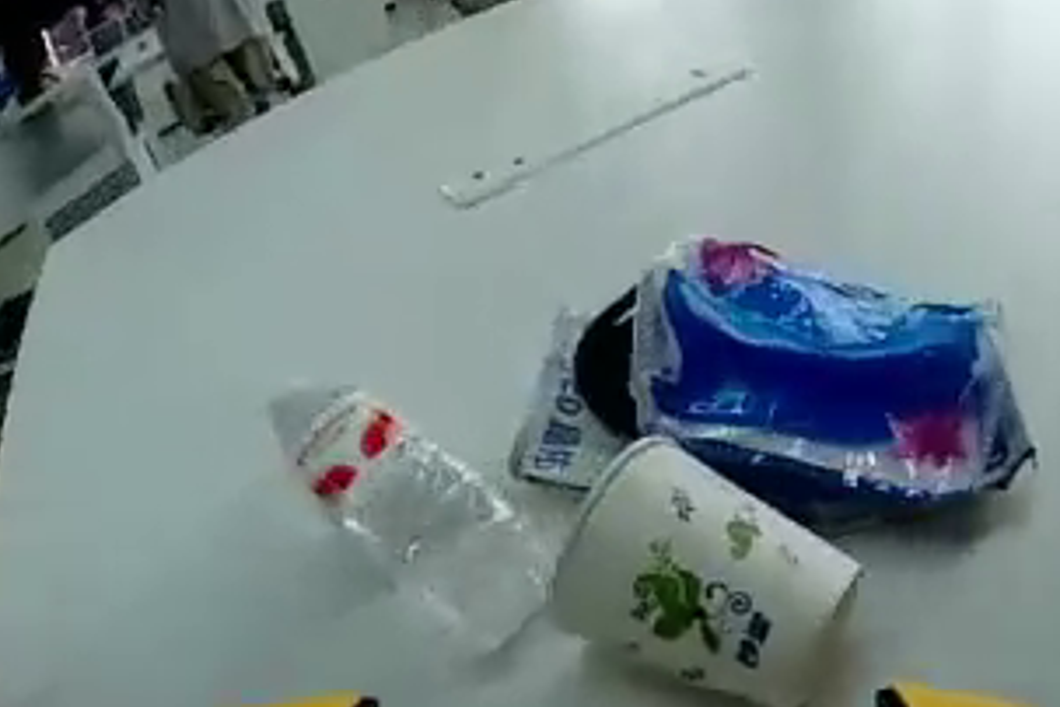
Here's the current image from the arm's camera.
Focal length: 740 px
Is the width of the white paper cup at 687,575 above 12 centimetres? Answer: no
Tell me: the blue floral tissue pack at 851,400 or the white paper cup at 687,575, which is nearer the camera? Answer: the white paper cup
